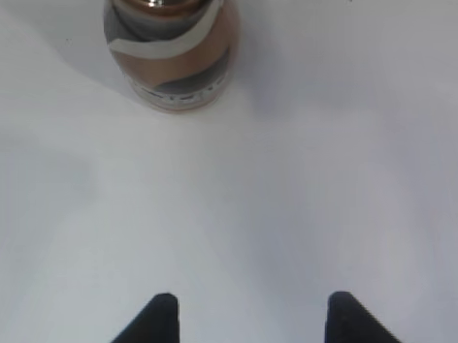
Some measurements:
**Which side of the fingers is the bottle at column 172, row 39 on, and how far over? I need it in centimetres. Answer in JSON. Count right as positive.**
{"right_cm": -2.8}

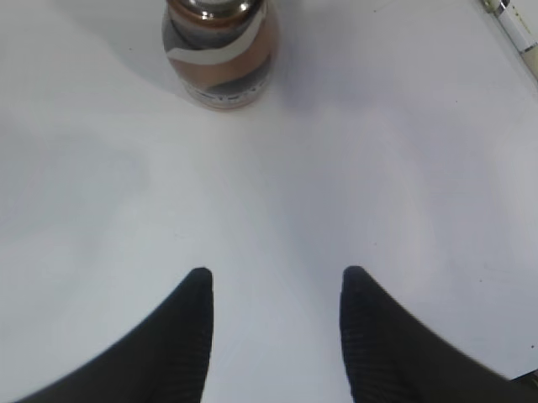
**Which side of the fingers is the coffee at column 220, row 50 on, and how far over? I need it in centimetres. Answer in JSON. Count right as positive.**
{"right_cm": -2.4}

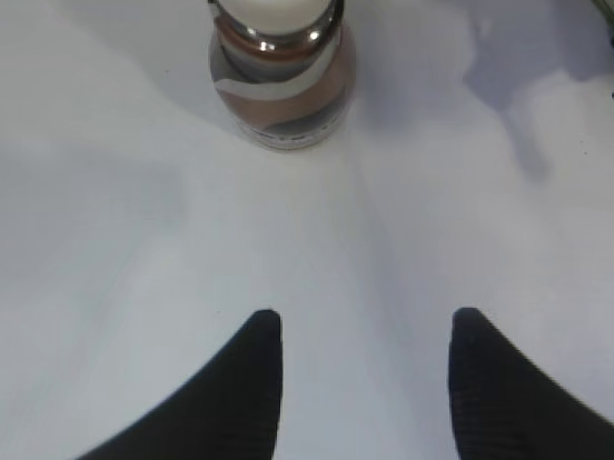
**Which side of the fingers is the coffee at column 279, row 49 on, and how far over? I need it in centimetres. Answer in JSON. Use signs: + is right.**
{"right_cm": -2.4}

